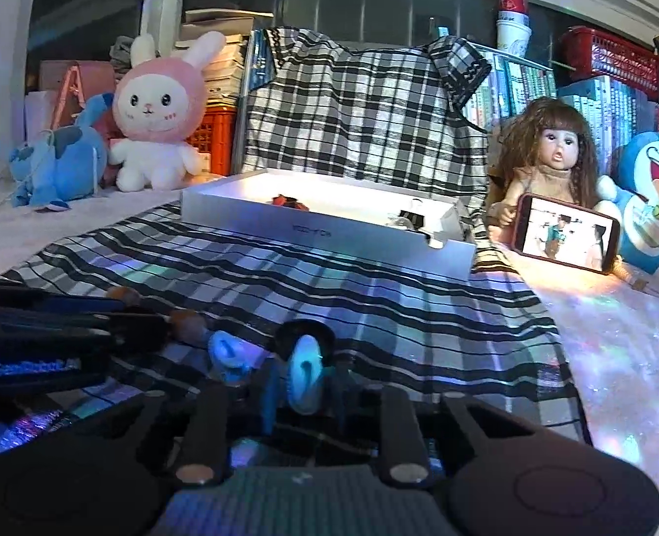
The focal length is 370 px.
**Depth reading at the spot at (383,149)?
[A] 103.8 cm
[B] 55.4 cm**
B

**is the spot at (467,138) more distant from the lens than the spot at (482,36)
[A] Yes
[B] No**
B

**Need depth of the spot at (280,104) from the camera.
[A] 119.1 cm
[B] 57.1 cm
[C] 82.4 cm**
B

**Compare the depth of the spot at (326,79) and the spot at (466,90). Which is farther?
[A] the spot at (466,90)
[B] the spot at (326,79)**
B

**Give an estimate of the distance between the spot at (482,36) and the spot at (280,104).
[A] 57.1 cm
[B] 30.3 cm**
A

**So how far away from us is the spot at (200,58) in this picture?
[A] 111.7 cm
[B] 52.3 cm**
B

